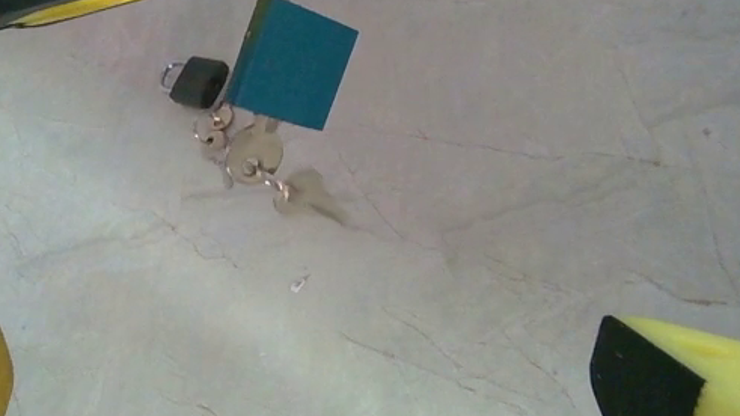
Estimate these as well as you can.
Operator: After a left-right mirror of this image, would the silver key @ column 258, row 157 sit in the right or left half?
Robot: right
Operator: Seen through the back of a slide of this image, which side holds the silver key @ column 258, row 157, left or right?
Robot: right
